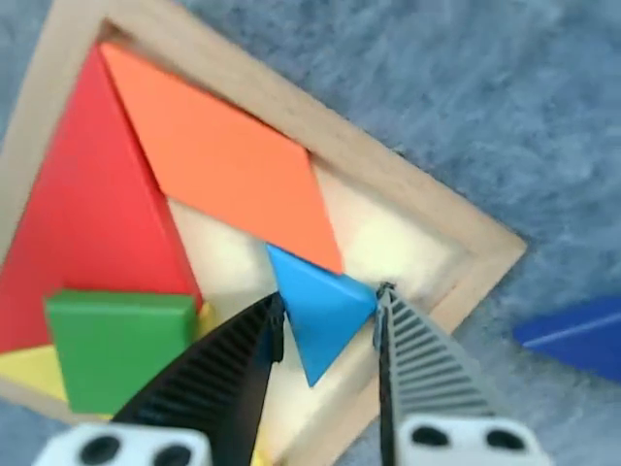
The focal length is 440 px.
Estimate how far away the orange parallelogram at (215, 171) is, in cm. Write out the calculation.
Physical span: about 2.6 cm
Edges: (197, 208), (245, 113)
Span in pixels = sqrt((245 - 197)^2 + (208 - 113)^2) = 106 px
Depth = focal length * physical span / span in pixels = 440 * 2.6 / 106 = 10.8 cm
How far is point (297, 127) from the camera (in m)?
0.098
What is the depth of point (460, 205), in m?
0.105
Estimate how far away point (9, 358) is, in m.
0.124
